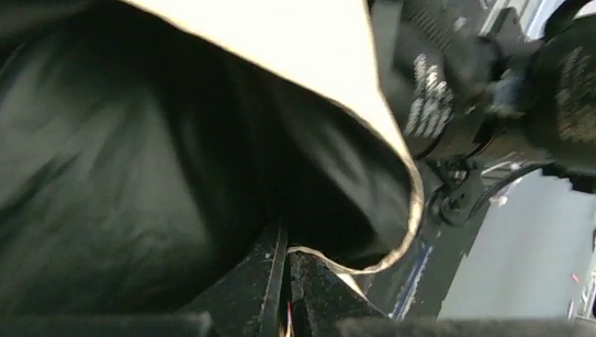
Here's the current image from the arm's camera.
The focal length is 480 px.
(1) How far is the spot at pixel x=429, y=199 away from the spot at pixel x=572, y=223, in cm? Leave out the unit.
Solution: 41.1
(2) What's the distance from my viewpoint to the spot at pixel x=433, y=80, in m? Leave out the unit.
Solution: 0.178
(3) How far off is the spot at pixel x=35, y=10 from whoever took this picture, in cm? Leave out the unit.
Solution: 11.3
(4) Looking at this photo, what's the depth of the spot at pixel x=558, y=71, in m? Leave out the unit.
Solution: 0.162
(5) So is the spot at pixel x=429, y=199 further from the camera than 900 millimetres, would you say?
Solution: no
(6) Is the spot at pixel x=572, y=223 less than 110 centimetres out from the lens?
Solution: yes
